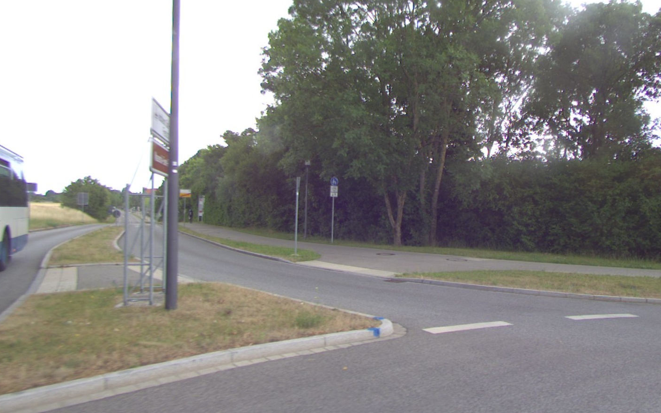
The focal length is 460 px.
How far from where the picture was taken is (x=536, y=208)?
19.7 m

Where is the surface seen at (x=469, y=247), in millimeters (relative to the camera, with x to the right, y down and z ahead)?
(6370, 1797, 20809)

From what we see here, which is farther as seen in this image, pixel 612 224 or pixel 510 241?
pixel 510 241

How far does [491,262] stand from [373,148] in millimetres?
6908

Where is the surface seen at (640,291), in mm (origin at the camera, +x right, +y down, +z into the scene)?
(6856, 1798, 9759)

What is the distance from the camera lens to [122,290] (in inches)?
304

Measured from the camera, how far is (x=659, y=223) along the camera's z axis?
17.2m

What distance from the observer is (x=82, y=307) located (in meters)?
6.64

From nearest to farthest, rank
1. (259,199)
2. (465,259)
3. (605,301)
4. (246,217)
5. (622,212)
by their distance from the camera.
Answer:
(605,301) < (465,259) < (622,212) < (259,199) < (246,217)

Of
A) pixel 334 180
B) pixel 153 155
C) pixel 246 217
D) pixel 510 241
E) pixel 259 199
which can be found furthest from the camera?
pixel 246 217

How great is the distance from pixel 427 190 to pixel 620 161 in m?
10.4

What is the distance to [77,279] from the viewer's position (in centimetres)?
957

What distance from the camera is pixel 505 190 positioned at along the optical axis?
20555 millimetres

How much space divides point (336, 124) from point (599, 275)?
1053cm

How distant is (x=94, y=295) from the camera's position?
739cm

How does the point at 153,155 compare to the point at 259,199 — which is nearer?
the point at 153,155

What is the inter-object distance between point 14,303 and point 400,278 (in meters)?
8.04

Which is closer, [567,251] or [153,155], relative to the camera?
[153,155]

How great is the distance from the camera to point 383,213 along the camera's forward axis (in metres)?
24.2

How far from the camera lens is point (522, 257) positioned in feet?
56.4

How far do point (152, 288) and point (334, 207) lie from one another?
19.7m

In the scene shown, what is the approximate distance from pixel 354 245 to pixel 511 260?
7352 mm

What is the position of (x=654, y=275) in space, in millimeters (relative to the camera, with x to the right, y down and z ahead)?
(9248, 1886, 12572)
